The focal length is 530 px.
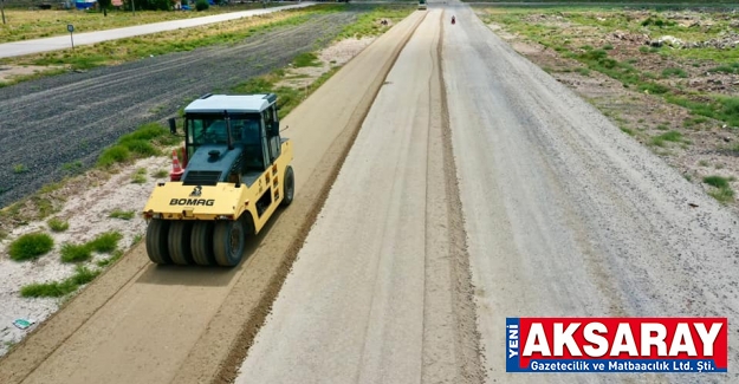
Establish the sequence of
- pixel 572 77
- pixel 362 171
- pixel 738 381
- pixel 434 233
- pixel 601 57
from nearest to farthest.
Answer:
pixel 738 381 → pixel 434 233 → pixel 362 171 → pixel 572 77 → pixel 601 57

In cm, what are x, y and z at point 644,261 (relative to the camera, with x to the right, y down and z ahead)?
(512, 130, 988)

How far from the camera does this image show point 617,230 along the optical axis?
11.1 metres

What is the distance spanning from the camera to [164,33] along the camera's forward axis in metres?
51.1

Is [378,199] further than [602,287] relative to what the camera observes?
Yes

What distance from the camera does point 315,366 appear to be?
7207mm

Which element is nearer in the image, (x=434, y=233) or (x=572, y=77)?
(x=434, y=233)

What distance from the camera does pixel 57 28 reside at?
56.3 metres

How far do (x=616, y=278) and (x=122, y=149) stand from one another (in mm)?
13809

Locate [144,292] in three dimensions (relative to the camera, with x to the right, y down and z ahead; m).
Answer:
(-3.79, 1.69, 8.97)

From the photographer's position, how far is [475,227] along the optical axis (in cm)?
1134

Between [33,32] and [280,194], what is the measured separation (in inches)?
2089

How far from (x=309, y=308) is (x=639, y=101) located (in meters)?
19.7

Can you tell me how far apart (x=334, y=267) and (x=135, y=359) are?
3.66 m

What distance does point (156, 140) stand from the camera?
17.8 m

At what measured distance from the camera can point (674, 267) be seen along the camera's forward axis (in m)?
9.69

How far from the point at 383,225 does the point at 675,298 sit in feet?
18.2

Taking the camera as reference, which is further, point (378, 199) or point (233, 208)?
point (378, 199)

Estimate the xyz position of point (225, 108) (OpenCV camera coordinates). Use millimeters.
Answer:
(-2799, -1629, 10320)

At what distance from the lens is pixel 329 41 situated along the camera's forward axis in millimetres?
45344

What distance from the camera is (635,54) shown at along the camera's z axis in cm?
3434

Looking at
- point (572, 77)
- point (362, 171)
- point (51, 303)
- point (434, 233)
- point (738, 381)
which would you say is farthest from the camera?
point (572, 77)

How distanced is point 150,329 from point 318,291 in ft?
8.72
